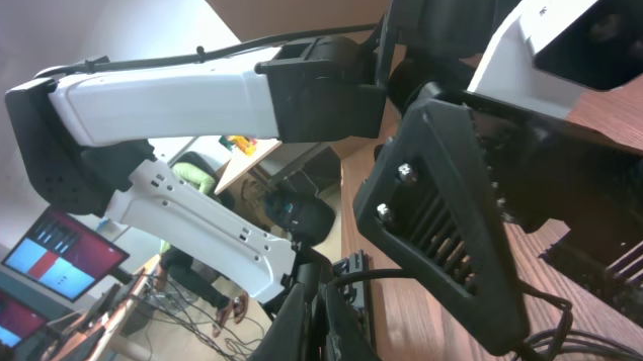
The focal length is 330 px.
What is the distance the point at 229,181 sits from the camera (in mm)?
2225

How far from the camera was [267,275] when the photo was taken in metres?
0.349

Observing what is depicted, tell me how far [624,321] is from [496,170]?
249mm

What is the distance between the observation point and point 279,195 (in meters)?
2.451

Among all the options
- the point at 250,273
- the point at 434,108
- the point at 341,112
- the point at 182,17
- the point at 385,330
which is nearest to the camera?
the point at 434,108

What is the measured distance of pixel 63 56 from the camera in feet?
7.366

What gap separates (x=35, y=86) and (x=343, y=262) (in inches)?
17.76

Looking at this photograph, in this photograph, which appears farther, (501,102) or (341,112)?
(341,112)

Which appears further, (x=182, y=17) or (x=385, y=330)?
(x=182, y=17)

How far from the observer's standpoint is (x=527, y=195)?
0.165 meters

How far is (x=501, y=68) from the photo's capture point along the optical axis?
5.59 inches

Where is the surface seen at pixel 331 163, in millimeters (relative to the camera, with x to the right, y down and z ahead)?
(79, -136, 2606)

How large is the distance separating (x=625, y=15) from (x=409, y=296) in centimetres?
40.0

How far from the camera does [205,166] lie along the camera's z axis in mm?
2641

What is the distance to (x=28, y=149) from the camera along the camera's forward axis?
268mm

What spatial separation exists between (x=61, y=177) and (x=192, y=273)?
230.8 centimetres

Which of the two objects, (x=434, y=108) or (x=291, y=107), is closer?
(x=434, y=108)

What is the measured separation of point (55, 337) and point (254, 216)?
4.634 ft

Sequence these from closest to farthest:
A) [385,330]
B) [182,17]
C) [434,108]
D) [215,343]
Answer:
[434,108] → [385,330] → [182,17] → [215,343]

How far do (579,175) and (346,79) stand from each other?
0.131 metres

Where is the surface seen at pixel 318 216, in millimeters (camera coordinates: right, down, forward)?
(-22, 254, 2297)

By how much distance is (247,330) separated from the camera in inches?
83.21

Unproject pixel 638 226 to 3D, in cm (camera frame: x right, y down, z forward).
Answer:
(13.6, 2.0, 14.1)
